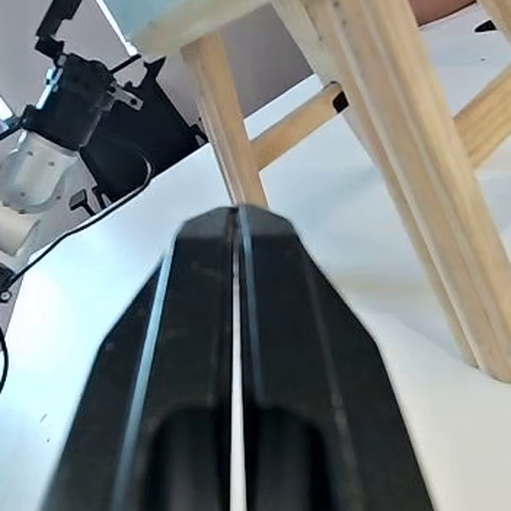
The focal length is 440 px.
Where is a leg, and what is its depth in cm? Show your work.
Pixel: (206, 56)
Edges: (207, 129), (242, 119)
Span in the image = √((242 − 207)² + (129 − 119)²) = 36 px
Actual span ≈ 2.4 cm
Depth = focal length × actual span / span in the image = 440 × 2.4 / 36 = 29.3 cm
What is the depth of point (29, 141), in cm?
38.1
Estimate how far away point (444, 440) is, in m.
0.21
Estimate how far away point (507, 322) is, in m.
0.20
